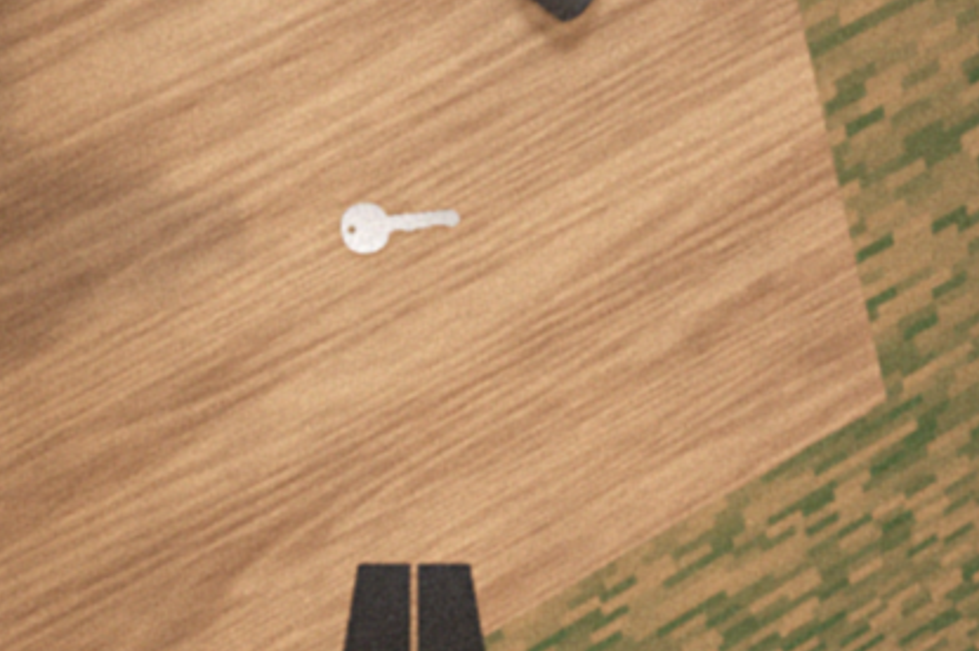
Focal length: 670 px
Measure the gap from the fingertips to the key. [centimeters]

20.7 cm.

Measure the gap from the fingertips to the spot at 737,477. [centimeters]

32.0 cm.

Measure the gap from the fingertips to the spot at 55,454. [centimeters]

23.3 cm.

